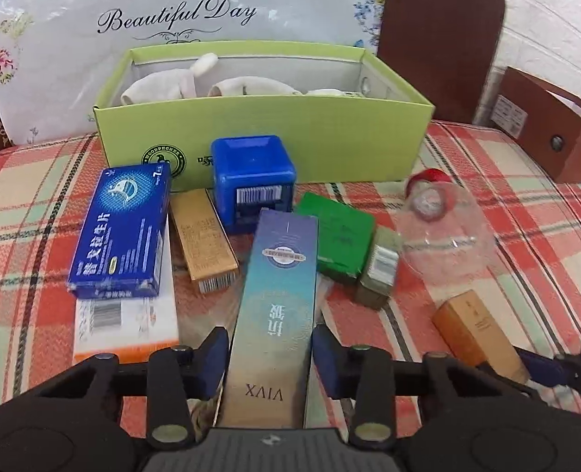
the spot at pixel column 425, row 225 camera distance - 30.1 cm
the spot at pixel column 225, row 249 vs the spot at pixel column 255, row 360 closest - The spot at pixel column 255, row 360
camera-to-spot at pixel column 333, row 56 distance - 37.3 cm
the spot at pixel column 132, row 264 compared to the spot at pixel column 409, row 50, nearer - The spot at pixel column 132, row 264
